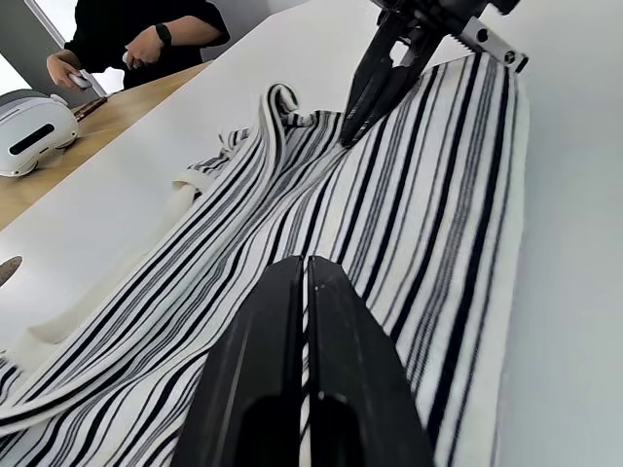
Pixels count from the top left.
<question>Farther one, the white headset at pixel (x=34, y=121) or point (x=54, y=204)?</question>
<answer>The white headset at pixel (x=34, y=121).</answer>
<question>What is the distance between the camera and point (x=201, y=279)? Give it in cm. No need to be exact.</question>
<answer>About 18 centimetres.</answer>
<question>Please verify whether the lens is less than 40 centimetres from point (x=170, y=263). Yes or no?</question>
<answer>Yes.</answer>
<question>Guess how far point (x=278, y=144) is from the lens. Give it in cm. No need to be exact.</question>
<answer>About 23 centimetres.</answer>
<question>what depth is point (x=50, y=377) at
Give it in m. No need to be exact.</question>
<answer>About 0.16 metres.</answer>
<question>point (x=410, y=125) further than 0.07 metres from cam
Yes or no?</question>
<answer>Yes.</answer>
